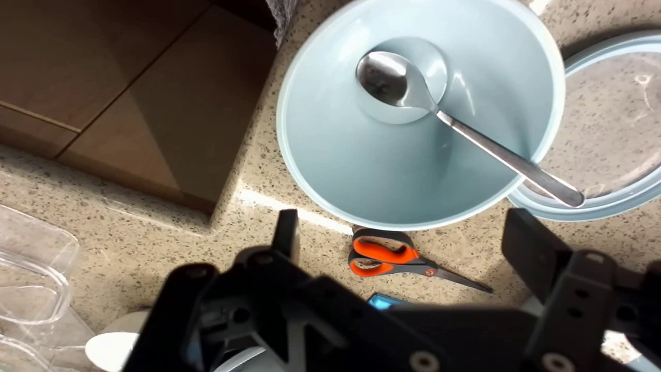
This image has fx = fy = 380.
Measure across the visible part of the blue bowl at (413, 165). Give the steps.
Real size ≈ 19.4 cm
Edges: (276, 115), (561, 115)
Size in pixels = 561 − 276 = 285 px
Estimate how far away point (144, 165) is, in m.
0.482
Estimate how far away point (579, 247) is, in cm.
43.4
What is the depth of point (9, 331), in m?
0.561
